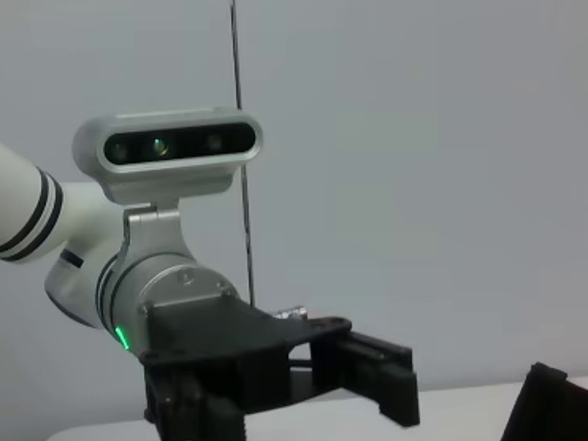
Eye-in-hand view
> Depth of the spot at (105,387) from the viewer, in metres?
Looks like 0.854 metres.
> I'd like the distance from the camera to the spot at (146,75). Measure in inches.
Depth: 31.7 inches.
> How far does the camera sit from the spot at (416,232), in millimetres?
Somewhere near 868 millimetres.
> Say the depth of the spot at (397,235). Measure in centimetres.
86.6 centimetres, roughly.
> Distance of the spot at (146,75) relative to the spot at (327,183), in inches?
About 7.3 inches.
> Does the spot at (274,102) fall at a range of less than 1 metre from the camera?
Yes
